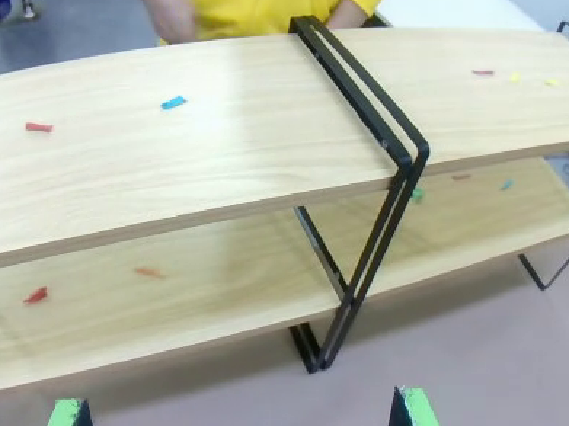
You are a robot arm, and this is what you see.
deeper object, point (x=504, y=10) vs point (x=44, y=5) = point (x=44, y=5)
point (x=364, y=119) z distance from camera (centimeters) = 40.5
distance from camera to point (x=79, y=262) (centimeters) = 49.8
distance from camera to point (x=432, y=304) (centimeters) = 72.4
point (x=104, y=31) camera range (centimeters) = 249.7
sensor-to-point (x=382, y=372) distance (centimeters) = 64.2
